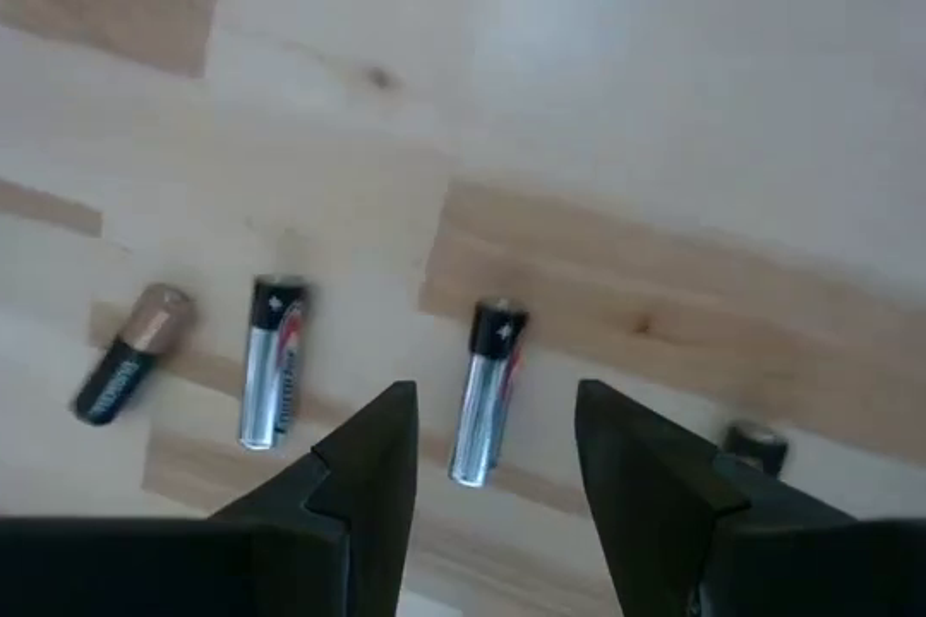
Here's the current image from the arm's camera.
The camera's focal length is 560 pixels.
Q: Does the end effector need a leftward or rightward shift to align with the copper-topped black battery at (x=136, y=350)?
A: left
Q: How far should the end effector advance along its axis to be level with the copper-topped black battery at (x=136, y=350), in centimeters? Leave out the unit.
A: 5.2
